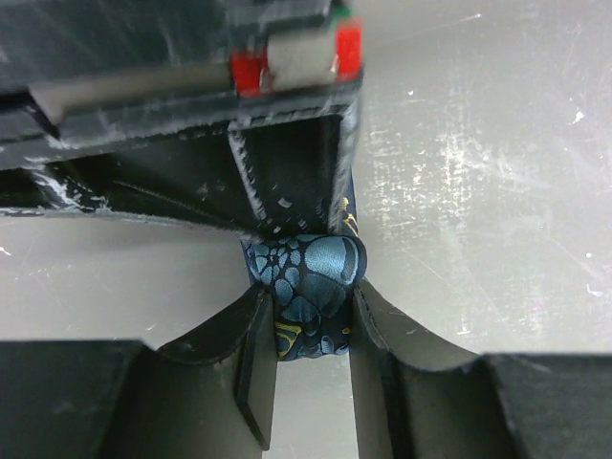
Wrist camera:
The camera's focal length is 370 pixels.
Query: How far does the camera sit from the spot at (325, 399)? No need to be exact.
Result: 0.17 meters
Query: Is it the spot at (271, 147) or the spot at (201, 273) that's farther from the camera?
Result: the spot at (201, 273)
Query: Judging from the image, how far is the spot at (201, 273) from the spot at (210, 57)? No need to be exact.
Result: 0.12 meters
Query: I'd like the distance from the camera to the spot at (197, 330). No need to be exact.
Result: 0.09 meters
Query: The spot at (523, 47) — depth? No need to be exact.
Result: 0.13 meters
